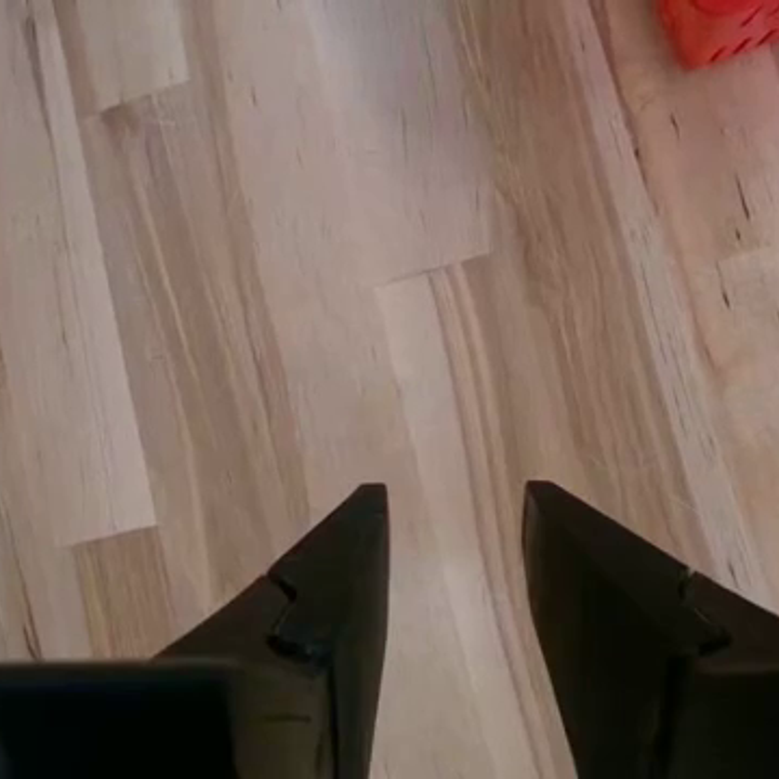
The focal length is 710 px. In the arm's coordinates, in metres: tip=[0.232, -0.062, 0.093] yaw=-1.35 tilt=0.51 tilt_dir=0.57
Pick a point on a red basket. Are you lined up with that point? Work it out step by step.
Red basket: at (702, 42)
Where the gripper would land: (498, 496)
Gap right in the picture ≈ 0.059 m
Gap up in the picture ≈ 0.126 m
Picture right, in the arm's axes = (cos(yaw), sin(yaw)) = (cos(-1.35), sin(-1.35)) = (0.219, -0.976)
Picture up, in the arm's axes = (-sin(yaw), cos(yaw)) = (0.976, 0.219)
Move = gap right × picture right + gap up × picture up = 0.059 × (0.219, -0.976) + 0.126 × (0.976, 0.219) = (0.136, -0.030) m
New position = tip + move = (0.232, -0.062) + (0.136, -0.030) = (0.368, -0.092) m
Length of the move = √(0.136² + (-0.030)²) = 0.139 m
Lined up (within 0.02 m)? 0.139 ≥ 0.02, so no
